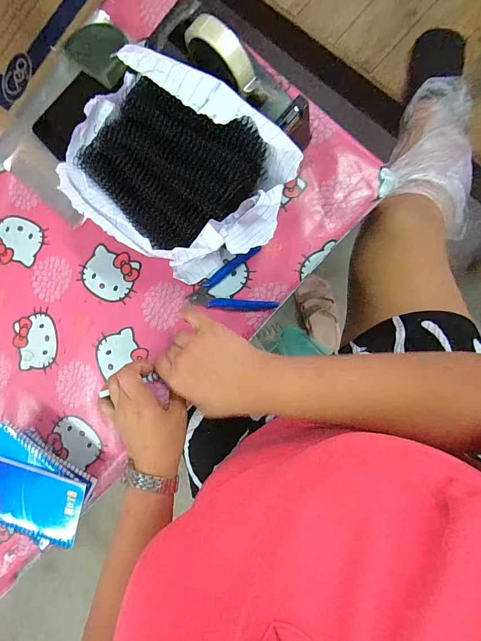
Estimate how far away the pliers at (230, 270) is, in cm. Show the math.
Edge pixels: (191, 302), (277, 302)
Real size across the line of sight ≈ 11.7 cm
Apparent size = 277 - 191 = 86 px
Focal length ≈ 350 px
Depth = focal length * real size / apparent size = 350 * 11.7 / 86 = 47.6 cm
